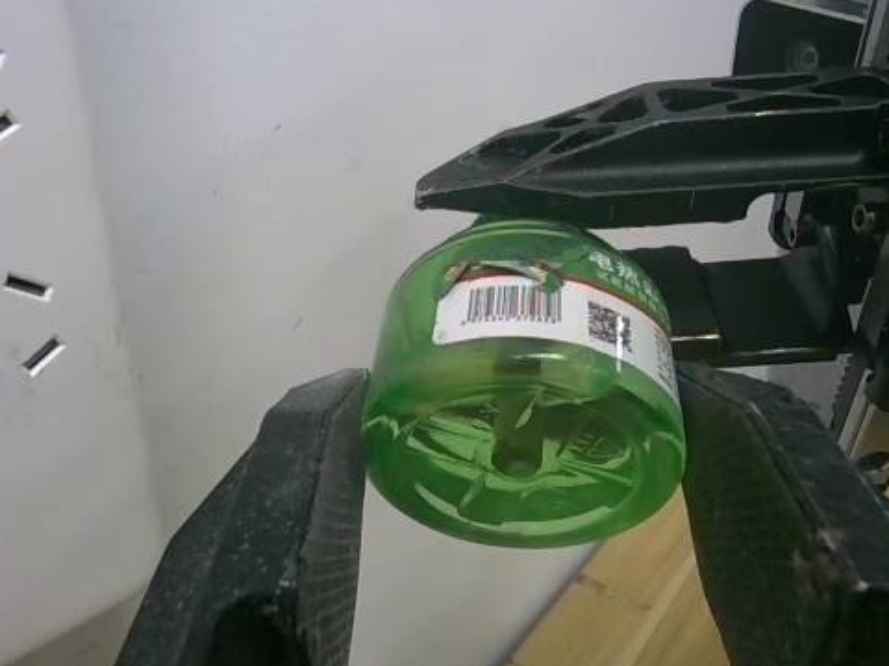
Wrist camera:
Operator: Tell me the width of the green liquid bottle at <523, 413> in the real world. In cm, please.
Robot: 4cm
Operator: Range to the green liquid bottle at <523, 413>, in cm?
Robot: 9cm
